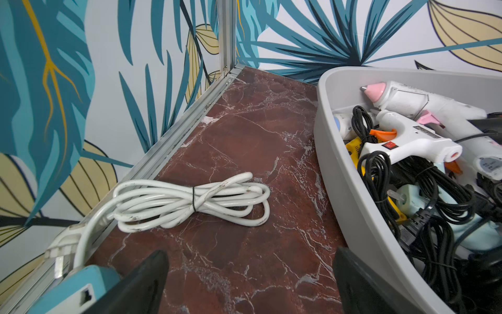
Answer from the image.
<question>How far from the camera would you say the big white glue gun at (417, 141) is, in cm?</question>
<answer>roughly 20.3 centimetres</answer>
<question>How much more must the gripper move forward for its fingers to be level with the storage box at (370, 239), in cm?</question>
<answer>roughly 4.0 centimetres</answer>
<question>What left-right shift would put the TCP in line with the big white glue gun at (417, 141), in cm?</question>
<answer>right 19.3 centimetres</answer>
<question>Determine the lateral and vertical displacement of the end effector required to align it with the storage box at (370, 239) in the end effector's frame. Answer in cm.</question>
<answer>right 10.1 centimetres, down 3.7 centimetres</answer>
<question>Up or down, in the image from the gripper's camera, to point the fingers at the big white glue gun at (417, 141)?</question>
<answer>up</answer>
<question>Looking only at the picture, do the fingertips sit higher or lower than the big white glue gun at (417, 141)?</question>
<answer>lower</answer>
